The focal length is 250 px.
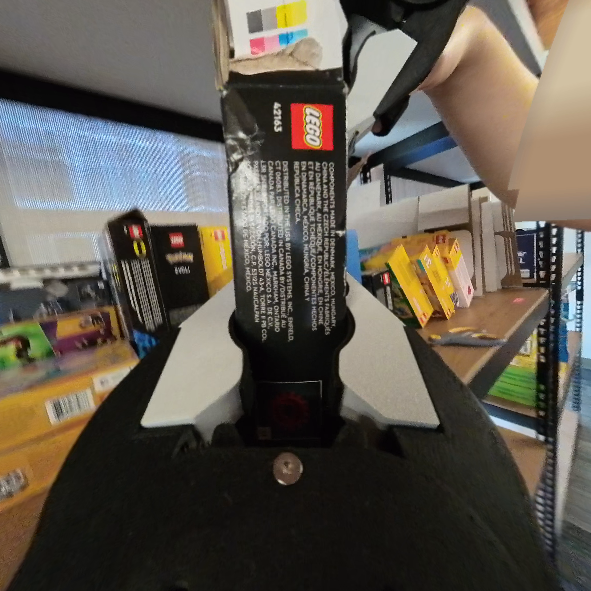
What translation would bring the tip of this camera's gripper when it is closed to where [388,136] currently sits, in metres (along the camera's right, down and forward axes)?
(0.350, -0.583, 0.780)

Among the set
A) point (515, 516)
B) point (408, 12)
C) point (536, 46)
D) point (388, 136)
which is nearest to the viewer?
point (515, 516)

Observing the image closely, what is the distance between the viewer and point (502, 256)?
2.418 feet

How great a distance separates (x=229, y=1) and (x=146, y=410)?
0.12 m

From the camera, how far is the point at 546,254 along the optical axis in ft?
2.41

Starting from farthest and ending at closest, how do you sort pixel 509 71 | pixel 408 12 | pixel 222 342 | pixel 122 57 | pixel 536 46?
pixel 536 46, pixel 122 57, pixel 509 71, pixel 408 12, pixel 222 342

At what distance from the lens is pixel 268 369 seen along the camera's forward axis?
98 mm

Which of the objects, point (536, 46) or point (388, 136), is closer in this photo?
point (536, 46)

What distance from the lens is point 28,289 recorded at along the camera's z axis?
1.290 ft

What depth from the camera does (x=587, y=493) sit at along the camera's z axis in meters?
1.27

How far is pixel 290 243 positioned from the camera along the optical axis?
9.0 cm

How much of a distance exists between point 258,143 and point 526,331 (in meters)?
0.70

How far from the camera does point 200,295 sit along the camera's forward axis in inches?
16.89

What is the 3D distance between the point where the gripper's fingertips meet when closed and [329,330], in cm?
6.4

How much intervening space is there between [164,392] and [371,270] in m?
0.47

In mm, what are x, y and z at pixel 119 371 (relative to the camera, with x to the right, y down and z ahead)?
(-187, 81, 264)

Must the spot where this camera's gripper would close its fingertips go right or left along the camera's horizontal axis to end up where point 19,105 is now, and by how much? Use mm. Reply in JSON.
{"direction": "left", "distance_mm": 533}

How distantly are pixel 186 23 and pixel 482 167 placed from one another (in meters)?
0.53

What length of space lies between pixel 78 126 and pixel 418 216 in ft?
2.56

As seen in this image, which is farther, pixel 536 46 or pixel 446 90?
pixel 536 46

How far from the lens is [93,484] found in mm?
51

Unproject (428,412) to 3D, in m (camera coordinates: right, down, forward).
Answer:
(0.034, 0.030, 0.064)

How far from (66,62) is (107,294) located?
0.44m

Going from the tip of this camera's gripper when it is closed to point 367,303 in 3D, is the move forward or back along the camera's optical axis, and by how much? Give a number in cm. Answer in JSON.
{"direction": "back", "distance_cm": 4.8}

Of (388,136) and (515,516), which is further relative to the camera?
(388,136)

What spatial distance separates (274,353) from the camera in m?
0.10

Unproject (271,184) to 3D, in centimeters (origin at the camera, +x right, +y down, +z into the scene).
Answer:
(-0.8, -3.9, 8.6)
